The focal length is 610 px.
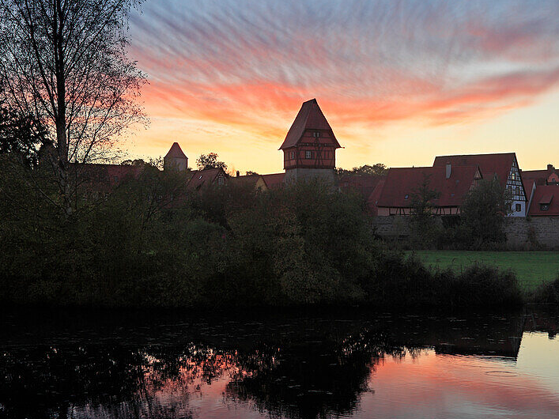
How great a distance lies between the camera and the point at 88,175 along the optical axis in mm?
21155

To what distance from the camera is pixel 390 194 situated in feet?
220

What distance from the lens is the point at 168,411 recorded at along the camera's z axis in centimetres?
947

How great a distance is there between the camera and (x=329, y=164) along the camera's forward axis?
215 ft

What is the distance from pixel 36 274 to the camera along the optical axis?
19791mm

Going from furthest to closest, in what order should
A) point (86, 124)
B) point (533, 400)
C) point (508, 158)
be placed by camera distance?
1. point (508, 158)
2. point (86, 124)
3. point (533, 400)

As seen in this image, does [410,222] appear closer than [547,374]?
No

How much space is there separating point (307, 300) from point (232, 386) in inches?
401

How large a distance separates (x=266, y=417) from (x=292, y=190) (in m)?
13.3

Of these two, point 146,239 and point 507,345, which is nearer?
point 507,345

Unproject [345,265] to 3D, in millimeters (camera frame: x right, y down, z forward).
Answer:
(2364, 1987, 21833)

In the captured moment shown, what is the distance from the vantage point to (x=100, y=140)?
20379 mm

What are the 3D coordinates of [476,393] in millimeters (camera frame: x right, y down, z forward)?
(3424, 3199, 10730)

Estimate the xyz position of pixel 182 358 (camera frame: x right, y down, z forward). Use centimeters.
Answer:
(-216, 330, 1352)

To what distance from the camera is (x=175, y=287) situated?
20467 millimetres

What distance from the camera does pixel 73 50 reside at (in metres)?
20.5

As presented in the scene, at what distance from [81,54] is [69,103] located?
5.57 ft

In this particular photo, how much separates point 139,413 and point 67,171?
1267cm

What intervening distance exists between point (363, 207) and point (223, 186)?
102 feet

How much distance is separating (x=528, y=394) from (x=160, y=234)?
43.2 ft

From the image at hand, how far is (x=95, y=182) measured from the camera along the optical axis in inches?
946

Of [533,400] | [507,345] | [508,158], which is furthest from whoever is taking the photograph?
[508,158]

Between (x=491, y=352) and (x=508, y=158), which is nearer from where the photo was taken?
(x=491, y=352)
